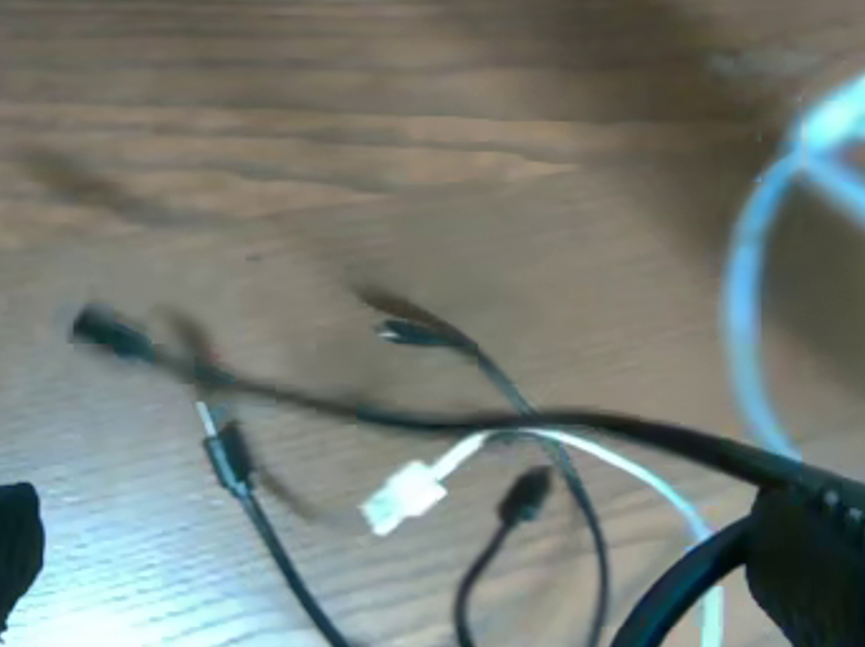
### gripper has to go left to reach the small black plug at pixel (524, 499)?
No.

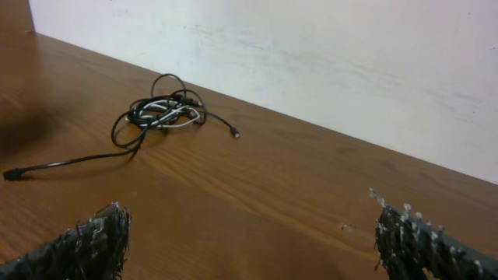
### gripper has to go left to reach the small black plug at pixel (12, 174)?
Yes.

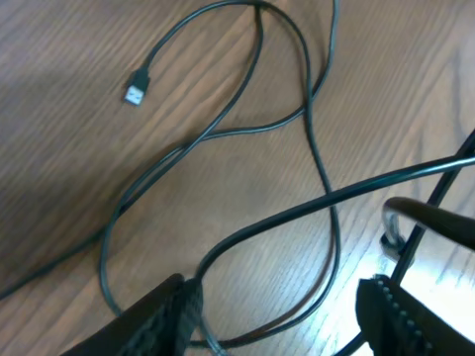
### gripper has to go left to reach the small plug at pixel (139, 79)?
Yes.

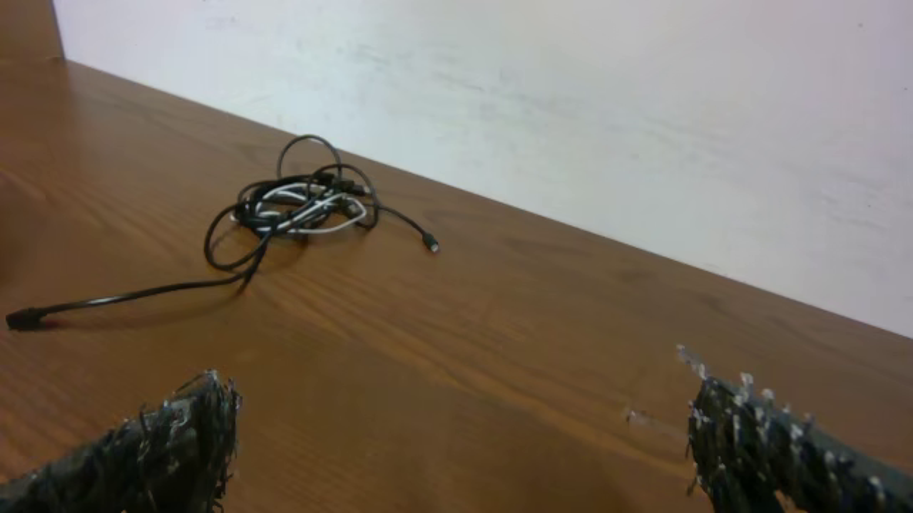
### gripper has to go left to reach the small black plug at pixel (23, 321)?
Yes.

